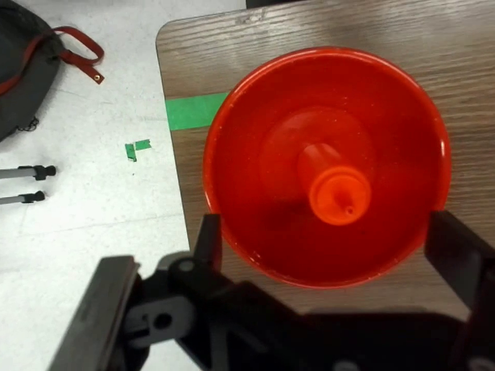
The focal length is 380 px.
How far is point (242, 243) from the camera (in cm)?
26.4
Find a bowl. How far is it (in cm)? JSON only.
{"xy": [247, 169], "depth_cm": 29.1}
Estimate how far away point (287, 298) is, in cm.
33.1
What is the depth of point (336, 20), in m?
0.279
